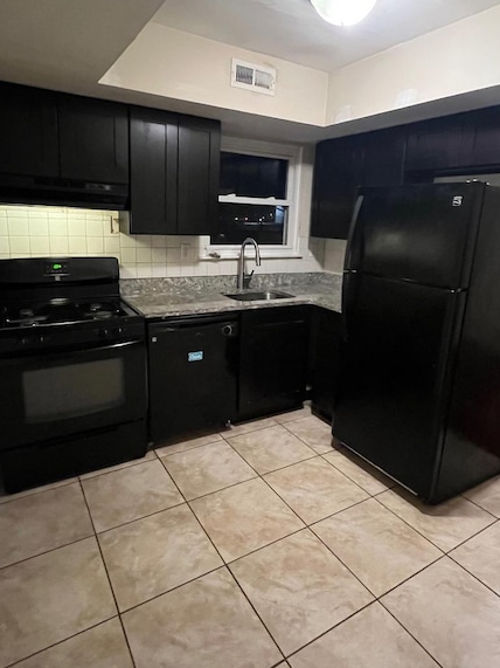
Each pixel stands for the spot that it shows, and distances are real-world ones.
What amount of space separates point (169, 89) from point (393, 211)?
4.69ft

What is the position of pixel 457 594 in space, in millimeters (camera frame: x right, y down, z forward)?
(881, 1092, 1769)

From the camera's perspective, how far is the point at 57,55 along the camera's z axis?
5.59 feet

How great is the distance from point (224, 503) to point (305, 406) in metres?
1.34

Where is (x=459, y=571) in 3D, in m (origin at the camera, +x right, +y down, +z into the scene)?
(0.95, 1.06, 1.88)

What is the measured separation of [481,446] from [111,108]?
295 centimetres

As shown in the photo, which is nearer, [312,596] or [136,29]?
[136,29]

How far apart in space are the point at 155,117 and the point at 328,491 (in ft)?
8.16

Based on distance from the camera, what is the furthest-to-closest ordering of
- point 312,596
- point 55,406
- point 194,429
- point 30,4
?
point 194,429
point 55,406
point 312,596
point 30,4

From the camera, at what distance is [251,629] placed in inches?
63.9

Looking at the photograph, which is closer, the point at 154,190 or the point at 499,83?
the point at 499,83

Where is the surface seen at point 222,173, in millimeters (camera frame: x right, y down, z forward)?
(-217, -1310, 3197)

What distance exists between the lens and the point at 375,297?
7.61 ft

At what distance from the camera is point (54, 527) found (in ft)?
6.88

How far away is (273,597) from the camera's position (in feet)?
5.75

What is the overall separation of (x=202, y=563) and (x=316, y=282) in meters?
2.57

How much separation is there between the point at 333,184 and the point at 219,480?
2387 millimetres

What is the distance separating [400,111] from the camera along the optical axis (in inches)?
91.1

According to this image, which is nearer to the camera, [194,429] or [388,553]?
[388,553]

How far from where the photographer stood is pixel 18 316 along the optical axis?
2.29 meters

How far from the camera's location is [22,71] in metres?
1.92

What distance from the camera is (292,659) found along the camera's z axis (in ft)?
5.00

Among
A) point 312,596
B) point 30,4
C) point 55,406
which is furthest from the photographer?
point 55,406
